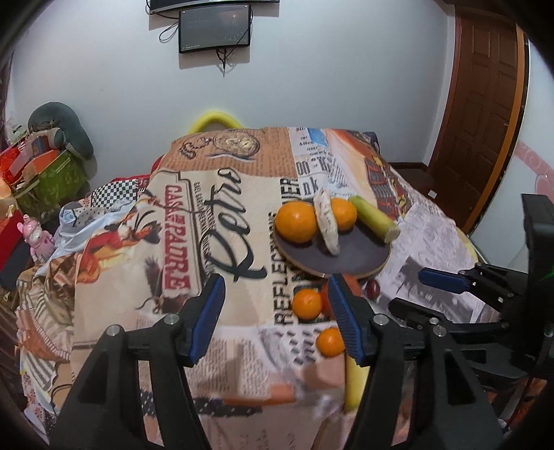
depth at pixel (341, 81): 46.7in
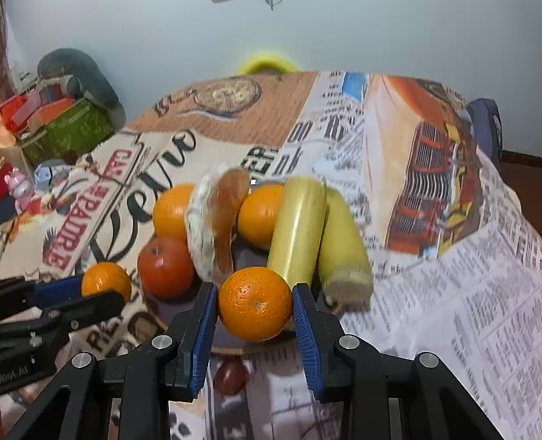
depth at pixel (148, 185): 13.2in
